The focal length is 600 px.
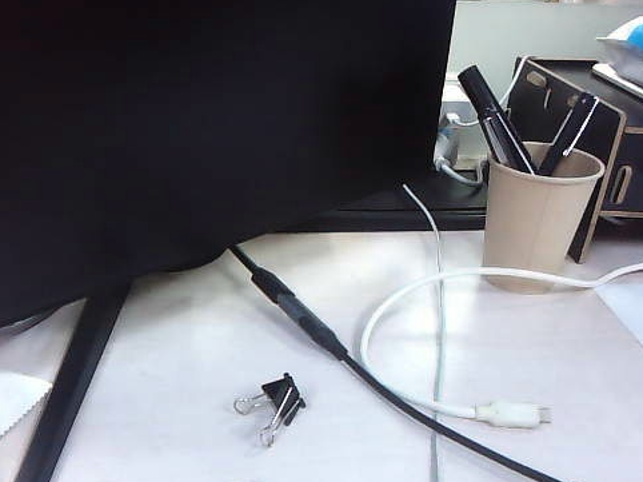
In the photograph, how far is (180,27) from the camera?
30.8cm

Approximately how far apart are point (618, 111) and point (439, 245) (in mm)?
160

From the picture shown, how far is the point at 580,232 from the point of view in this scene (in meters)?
0.482

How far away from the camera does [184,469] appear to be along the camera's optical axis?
28.8 centimetres

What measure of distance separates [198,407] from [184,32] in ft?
0.644

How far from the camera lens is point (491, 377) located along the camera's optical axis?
35.9 centimetres

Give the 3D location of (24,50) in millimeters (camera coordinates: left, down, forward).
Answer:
(128, -82, 263)

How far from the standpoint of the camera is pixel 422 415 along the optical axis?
1.046ft

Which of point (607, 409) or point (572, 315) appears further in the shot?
point (572, 315)

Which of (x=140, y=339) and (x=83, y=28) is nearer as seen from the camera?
(x=83, y=28)

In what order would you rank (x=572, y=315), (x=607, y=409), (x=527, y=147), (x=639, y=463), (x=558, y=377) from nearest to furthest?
1. (x=639, y=463)
2. (x=607, y=409)
3. (x=558, y=377)
4. (x=572, y=315)
5. (x=527, y=147)

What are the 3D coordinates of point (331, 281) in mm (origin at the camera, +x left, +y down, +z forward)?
(-7, 30, 449)

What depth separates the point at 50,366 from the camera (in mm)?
343

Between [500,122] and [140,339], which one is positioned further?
[500,122]

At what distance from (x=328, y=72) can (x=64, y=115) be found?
0.169 m

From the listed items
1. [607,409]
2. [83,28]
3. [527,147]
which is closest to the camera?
[83,28]

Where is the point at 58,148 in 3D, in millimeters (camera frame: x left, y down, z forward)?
(126, -44, 290)

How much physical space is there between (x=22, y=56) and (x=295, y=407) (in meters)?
0.212

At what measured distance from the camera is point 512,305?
429 millimetres

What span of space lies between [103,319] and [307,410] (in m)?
0.150

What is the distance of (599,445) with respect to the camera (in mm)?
314

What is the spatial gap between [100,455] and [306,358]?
128 millimetres

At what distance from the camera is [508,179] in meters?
0.407
